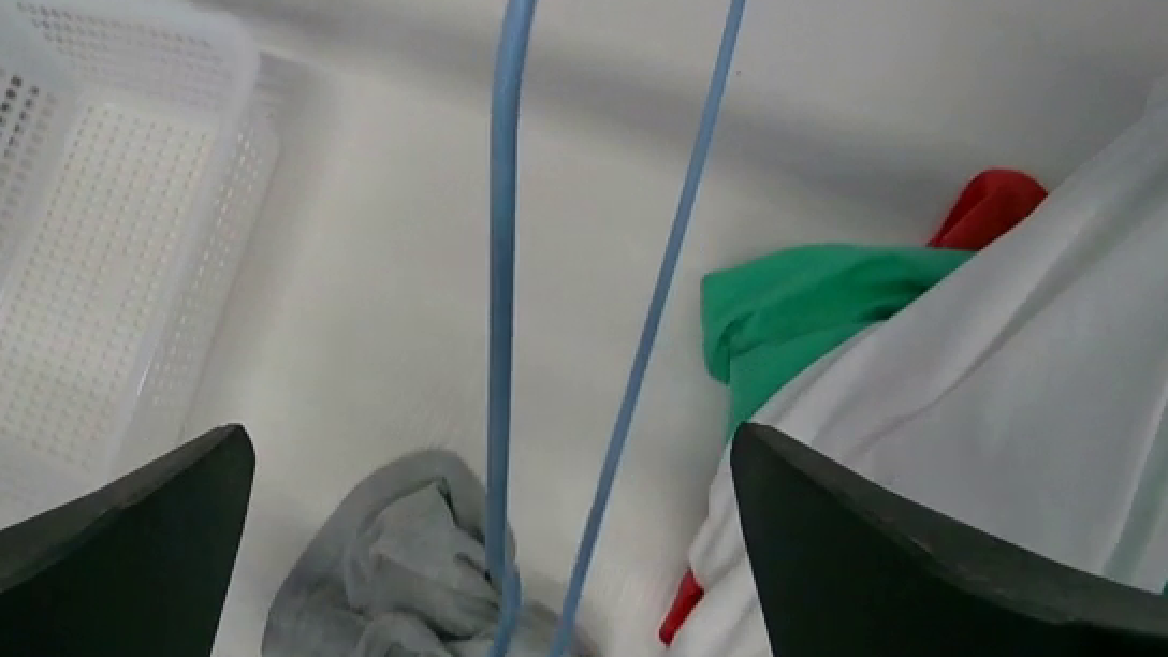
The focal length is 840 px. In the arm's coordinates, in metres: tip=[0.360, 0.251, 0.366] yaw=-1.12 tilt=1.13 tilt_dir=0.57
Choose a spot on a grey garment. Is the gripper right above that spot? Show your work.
Grey garment: at (387, 610)
Where the gripper would land: (653, 512)
Offset right in the image: about -0.152 m
Offset up in the image: about -0.054 m
Image right, in the arm's axes = (cos(yaw), sin(yaw)) = (cos(-1.12), sin(-1.12)) = (0.436, -0.900)
Image up, in the arm's axes = (-sin(yaw), cos(yaw)) = (0.900, 0.436)
Move = offset right * image right + offset up * image up = -0.152 * (0.436, -0.900) + (-0.054) * (0.900, 0.436) = (-0.115, 0.113) m
New position = tip + move = (0.360, 0.251) + (-0.115, 0.113) = (0.245, 0.364) m
Length of the move = sqrt((-0.115)^2 + 0.113^2) = 0.161 m
Lined up (within 0.02 m)? 0.161 >= 0.02, so no
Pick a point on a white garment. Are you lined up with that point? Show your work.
White garment: at (1012, 402)
Where the gripper would land: (653, 512)
Offset right in the image: about 0.137 m
Offset up in the image: about 0.029 m
Image right, in the arm's axes = (cos(yaw), sin(yaw)) = (cos(-1.12), sin(-1.12)) = (0.436, -0.900)
Image up, in the arm's axes = (-sin(yaw), cos(yaw)) = (0.900, 0.436)
Move = offset right * image right + offset up * image up = 0.137 * (0.436, -0.900) + 0.029 * (0.900, 0.436) = (0.086, -0.111) m
New position = tip + move = (0.360, 0.251) + (0.086, -0.111) = (0.446, 0.140) m
Length of the move = sqrt(0.086^2 + (-0.111)^2) = 0.140 m
Lined up (within 0.02 m)? 0.140 >= 0.02, so no
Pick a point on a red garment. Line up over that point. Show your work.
Red garment: at (997, 198)
Where the gripper would land: (653, 512)
Offset right in the image: about 0.192 m
Offset up in the image: about 0.160 m
Image right, in the arm's axes = (cos(yaw), sin(yaw)) = (cos(-1.12), sin(-1.12)) = (0.436, -0.900)
Image up, in the arm's axes = (-sin(yaw), cos(yaw)) = (0.900, 0.436)
Move = offset right * image right + offset up * image up = 0.192 * (0.436, -0.900) + 0.160 * (0.900, 0.436) = (0.228, -0.103) m
New position = tip + move = (0.360, 0.251) + (0.228, -0.103) = (0.588, 0.148) m
Length of the move = sqrt(0.228^2 + (-0.103)^2) = 0.250 m
Lined up to begin with (within 0.02 m)? 0.250 >= 0.02, so no
